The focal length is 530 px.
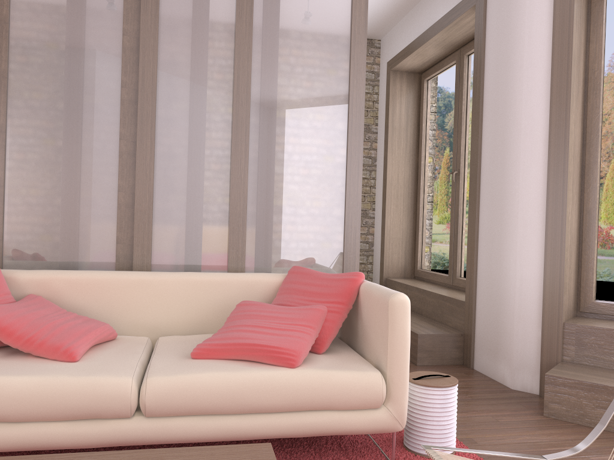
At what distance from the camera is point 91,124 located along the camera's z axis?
304cm

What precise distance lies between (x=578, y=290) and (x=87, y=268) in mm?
3133

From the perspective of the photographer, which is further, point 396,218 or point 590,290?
point 396,218

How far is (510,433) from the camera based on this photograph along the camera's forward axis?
272 cm

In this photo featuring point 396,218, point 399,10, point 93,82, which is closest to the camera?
point 93,82

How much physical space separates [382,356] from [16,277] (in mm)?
1835

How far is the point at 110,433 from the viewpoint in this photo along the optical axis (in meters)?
1.99

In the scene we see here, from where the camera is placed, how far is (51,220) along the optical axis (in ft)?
9.85

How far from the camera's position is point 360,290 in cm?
263

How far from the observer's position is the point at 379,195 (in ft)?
20.1

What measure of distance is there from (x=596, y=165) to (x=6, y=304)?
11.6 feet

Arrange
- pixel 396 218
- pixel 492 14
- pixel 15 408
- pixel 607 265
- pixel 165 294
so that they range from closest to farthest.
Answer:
pixel 15 408, pixel 165 294, pixel 607 265, pixel 492 14, pixel 396 218

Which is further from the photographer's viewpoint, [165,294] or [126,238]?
[126,238]

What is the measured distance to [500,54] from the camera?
147 inches

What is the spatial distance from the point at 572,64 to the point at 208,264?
99.4 inches

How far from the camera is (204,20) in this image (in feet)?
10.2

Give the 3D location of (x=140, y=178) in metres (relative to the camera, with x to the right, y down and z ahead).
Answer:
(-0.95, -0.30, 3.04)

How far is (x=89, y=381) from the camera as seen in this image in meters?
1.97

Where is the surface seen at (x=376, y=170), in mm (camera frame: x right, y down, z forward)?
(815, -702, 6260)

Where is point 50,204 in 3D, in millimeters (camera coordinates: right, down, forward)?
(-1449, -144, 2999)

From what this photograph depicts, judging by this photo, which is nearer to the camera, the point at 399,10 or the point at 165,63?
the point at 165,63

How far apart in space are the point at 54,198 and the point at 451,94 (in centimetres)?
375

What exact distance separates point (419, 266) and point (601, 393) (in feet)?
9.93
